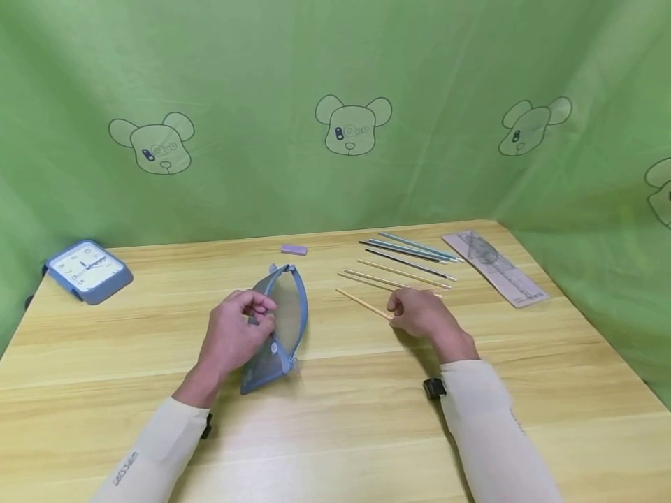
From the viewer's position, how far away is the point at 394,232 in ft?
2.628

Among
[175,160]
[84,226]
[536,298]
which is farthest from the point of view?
[536,298]

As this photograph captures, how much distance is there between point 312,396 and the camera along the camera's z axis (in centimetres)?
50.9

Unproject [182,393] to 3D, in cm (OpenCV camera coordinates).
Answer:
(-17.7, 18.3, 37.0)

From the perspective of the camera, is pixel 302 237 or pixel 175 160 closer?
pixel 175 160

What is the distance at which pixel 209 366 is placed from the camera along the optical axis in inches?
15.09

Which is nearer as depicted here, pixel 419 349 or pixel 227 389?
pixel 227 389

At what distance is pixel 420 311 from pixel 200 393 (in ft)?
1.040

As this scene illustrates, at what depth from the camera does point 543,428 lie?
52.7cm

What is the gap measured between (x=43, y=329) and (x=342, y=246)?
1.937ft

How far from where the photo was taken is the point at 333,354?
1.843 feet

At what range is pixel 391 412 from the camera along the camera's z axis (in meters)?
0.506

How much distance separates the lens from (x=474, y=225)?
837mm

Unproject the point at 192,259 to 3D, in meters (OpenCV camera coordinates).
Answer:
(-0.305, 0.019, 0.690)

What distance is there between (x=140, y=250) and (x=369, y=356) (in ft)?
1.765

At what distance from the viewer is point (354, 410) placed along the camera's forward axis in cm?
50.0

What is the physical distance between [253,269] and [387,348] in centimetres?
30.7

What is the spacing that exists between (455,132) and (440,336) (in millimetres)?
396

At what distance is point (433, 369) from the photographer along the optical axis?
560mm

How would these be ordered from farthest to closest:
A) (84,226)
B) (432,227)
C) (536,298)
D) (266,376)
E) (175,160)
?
(432,227) > (536,298) > (84,226) > (175,160) > (266,376)

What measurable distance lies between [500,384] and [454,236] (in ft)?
1.406

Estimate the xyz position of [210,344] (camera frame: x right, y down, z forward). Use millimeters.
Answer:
(-154, 128, 401)

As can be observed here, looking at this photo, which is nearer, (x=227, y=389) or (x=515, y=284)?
(x=227, y=389)
